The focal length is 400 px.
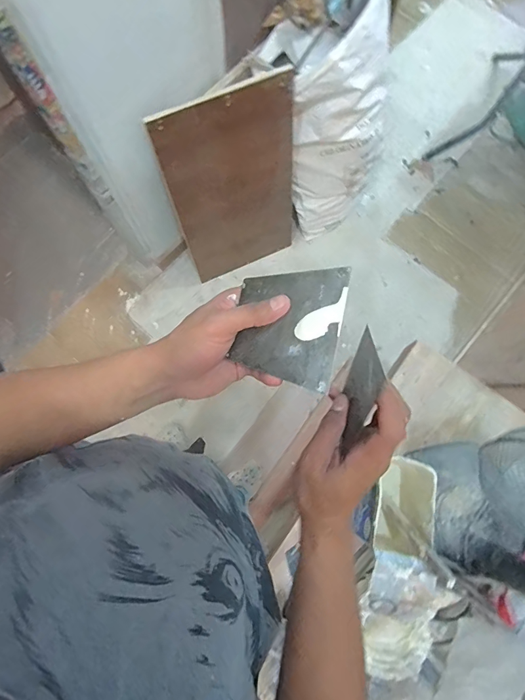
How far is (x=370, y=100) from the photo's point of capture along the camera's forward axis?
1181mm

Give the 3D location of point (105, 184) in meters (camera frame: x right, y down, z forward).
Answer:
(-0.429, -0.452, 1.091)

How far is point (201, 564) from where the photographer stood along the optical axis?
0.328m

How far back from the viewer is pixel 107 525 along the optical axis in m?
0.311

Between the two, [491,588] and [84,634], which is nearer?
[84,634]

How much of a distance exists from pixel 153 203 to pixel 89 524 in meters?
1.118

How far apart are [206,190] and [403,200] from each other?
2.983ft

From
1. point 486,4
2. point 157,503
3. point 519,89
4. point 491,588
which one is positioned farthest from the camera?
point 486,4

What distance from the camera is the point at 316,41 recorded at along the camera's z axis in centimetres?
103.5

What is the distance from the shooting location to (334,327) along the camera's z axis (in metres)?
0.332

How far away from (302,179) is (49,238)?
1075 millimetres

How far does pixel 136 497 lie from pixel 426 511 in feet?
1.777

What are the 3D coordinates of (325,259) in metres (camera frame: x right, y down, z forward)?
(0.256, -0.371, 1.625)

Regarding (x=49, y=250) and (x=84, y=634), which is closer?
(x=84, y=634)

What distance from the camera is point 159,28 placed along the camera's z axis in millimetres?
891

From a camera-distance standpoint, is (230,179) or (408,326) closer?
(230,179)

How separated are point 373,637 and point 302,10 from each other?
1.450 m

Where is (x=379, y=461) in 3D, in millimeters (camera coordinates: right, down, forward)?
(98, 94, 333)

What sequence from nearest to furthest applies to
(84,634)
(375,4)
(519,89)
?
(84,634)
(375,4)
(519,89)

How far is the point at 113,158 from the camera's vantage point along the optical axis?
1.044 m

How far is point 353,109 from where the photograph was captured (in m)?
1.155

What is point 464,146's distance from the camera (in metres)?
1.670

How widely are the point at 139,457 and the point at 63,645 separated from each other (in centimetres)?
20.5
